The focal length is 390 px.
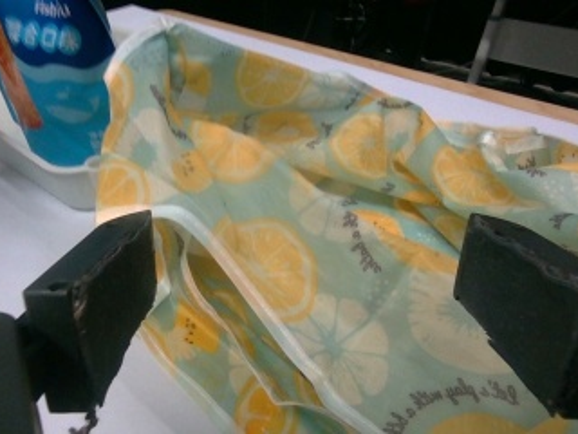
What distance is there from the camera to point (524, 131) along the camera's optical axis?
0.803 feet

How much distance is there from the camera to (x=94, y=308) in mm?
66

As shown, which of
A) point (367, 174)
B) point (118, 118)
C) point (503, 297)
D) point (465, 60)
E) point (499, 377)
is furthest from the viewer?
point (465, 60)

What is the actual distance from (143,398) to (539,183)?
0.716ft

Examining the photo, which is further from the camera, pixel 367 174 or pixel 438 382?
pixel 367 174

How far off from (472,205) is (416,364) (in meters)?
0.115

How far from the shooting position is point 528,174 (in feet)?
0.689

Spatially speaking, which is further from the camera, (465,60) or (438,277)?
(465,60)

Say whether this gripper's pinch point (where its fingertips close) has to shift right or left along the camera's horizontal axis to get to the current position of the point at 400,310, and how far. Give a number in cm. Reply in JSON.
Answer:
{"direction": "right", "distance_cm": 3.9}

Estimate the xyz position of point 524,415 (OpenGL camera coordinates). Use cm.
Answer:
(7.5, -6.3, -12.9)

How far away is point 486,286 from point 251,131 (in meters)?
0.205

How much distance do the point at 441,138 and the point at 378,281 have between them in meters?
0.142

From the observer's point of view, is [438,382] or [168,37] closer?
[438,382]

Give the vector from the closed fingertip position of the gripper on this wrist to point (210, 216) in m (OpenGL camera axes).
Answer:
(-0.033, 0.007, -0.039)

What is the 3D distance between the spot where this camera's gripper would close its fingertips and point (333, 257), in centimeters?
4.8

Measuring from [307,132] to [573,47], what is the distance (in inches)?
62.76

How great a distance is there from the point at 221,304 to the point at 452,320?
0.091 meters

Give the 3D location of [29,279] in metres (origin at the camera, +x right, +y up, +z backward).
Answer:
(-0.150, -0.036, -0.218)

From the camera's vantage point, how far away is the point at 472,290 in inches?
3.61

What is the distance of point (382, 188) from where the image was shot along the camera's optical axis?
0.852 ft

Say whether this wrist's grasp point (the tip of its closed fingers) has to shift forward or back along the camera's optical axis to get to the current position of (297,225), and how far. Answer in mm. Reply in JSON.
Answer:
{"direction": "forward", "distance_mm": 53}

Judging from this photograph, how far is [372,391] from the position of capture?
0.137 metres

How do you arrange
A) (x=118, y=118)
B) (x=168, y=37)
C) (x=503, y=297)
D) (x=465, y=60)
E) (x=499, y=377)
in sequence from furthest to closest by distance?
(x=465, y=60) > (x=168, y=37) > (x=118, y=118) > (x=499, y=377) > (x=503, y=297)

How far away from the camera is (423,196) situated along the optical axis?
251 mm

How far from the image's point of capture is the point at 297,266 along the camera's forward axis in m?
0.164

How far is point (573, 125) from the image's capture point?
37.4cm

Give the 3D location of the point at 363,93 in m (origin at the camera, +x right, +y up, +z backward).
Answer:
(0.053, 0.089, -0.285)
